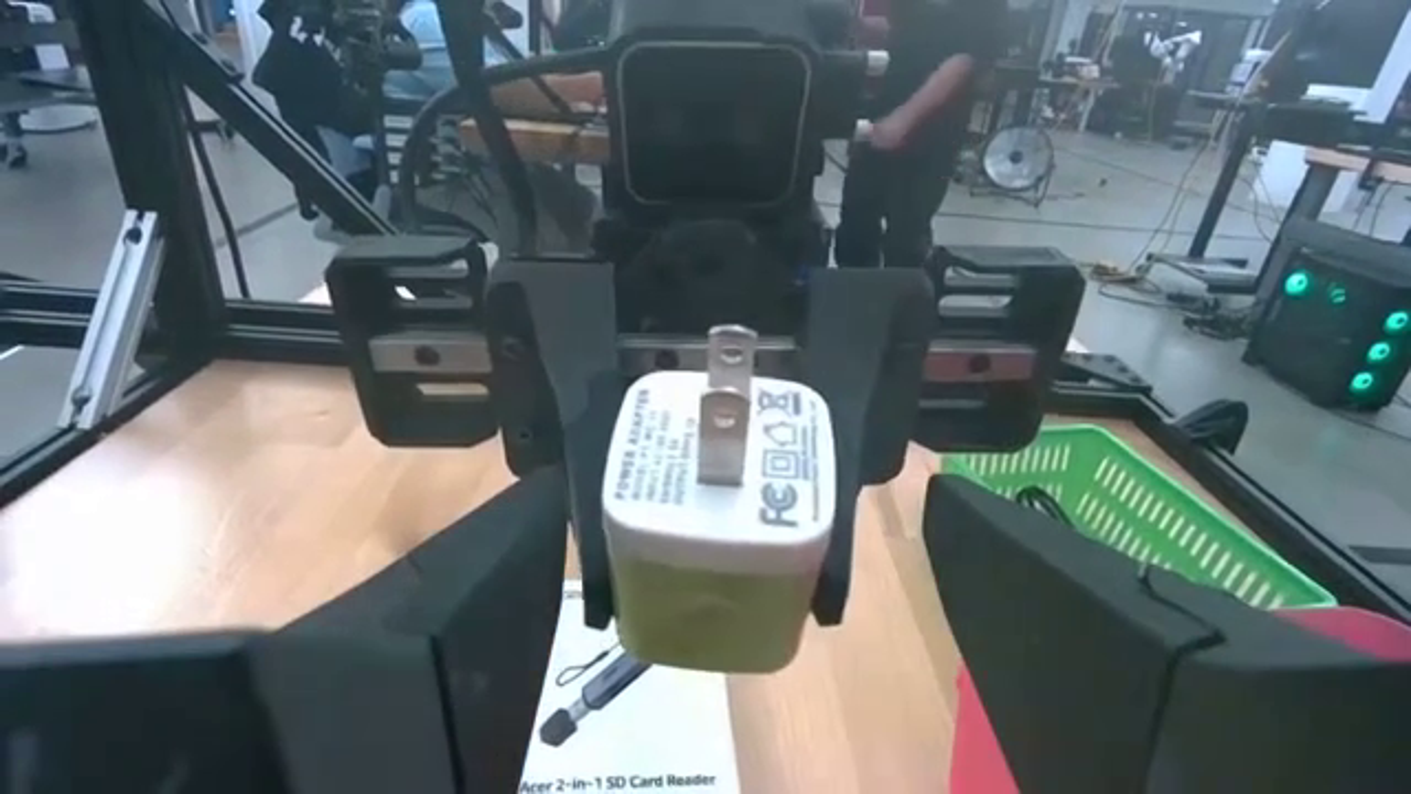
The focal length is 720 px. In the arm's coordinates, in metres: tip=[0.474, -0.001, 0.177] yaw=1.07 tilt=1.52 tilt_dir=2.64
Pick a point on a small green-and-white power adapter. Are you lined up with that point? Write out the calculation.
Small green-and-white power adapter: pixel (717, 484)
Spot straight below the gripper: (771, 516)
Offset right in the image ≈ -0.009 m
Offset up in the image ≈ -0.006 m (as if seen from straight overhead; perspective puts the point's pixel above the landing spot)
Image right, in the arm's axes = (cos(yaw), sin(yaw)) = (cos(1.07), sin(1.07)) = (0.480, 0.877)
Image up, in the arm's axes = (-sin(yaw), cos(yaw)) = (-0.877, 0.480)
Move = offset right * image right + offset up * image up = -0.009 * (0.480, 0.877) + (-0.006) * (-0.877, 0.480) = (0.001, -0.011) m
Target = tip + move = (0.474, -0.001) + (0.001, -0.011) = (0.475, -0.012) m
Length of the move = sqrt(0.001^2 + (-0.011)^2) = 0.011 m
Lined up (within 0.02 m)? 0.011 < 0.02, so yes
